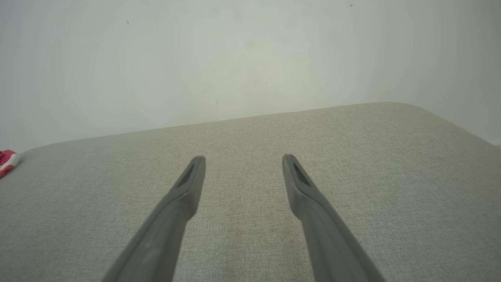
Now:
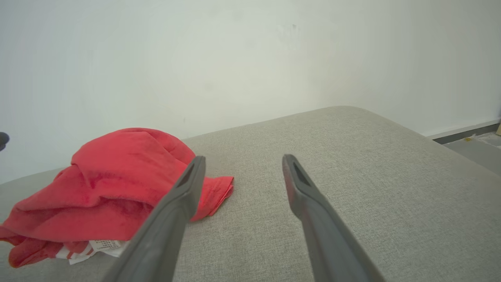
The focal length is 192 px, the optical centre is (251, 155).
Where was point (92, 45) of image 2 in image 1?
[131, 13]
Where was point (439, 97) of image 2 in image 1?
[500, 105]
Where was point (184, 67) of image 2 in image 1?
[223, 44]
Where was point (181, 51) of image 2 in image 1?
[223, 25]
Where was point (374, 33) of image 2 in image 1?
[441, 23]
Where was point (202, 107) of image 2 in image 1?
[237, 90]
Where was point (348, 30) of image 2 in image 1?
[412, 16]
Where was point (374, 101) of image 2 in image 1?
[428, 101]
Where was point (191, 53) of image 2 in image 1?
[233, 28]
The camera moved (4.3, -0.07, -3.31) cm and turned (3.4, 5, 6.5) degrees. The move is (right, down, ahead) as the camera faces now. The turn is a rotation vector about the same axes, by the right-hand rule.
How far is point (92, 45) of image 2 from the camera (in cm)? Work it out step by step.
Same point in image 1: (131, 13)
Lens distortion: too large to triangulate
Depth by eye ≈ 51.1 cm
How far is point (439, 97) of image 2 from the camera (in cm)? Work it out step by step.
Same point in image 1: (500, 105)
Lens distortion: too large to triangulate
Depth by eye ≈ 68.6 cm
